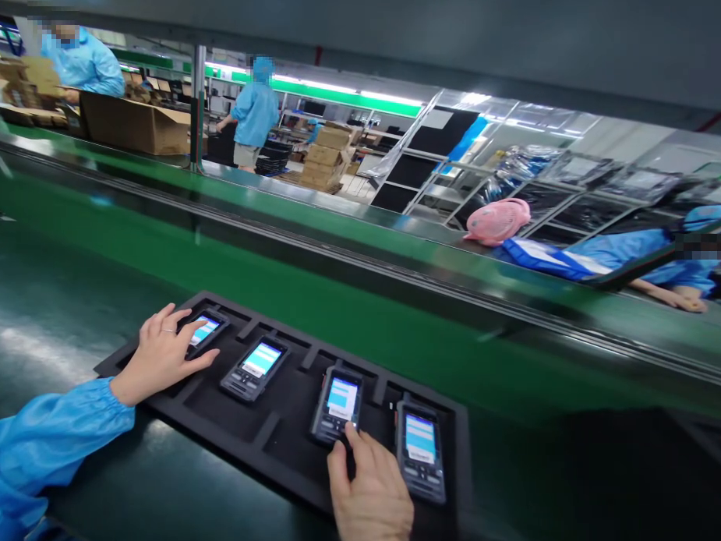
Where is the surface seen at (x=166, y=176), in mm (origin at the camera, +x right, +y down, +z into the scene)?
(-1108, -742, 1167)

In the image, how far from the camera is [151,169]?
3.780 feet

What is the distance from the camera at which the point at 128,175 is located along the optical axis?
1.25 m

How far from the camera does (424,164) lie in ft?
10.57

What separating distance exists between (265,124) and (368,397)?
2961 mm

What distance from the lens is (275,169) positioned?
3.50 metres

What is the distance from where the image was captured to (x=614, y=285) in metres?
1.44

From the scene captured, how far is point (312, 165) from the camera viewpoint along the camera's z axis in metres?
3.12

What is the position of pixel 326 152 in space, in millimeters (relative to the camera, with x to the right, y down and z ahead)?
(-396, -1793, 2868)

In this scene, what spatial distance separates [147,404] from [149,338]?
10.6cm

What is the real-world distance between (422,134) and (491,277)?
234.9cm

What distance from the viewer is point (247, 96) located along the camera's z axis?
6.320 ft

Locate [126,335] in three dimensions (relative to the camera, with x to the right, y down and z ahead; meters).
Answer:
(-0.403, 0.156, 0.330)

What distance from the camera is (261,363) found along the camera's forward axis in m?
0.34

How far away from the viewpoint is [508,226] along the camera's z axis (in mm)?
1432
